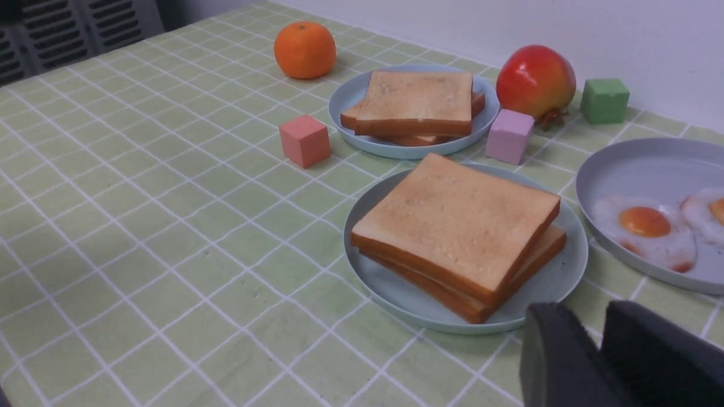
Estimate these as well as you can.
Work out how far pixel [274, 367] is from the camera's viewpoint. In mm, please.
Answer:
I'd say 355 millimetres.
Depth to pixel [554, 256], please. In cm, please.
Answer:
It's about 41.1 centimetres away.
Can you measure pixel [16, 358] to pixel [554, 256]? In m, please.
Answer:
That's roughly 0.395 metres.
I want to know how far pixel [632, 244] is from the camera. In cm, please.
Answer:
40.9 centimetres or so.
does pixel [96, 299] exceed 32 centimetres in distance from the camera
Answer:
Yes.
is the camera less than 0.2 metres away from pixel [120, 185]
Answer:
No.
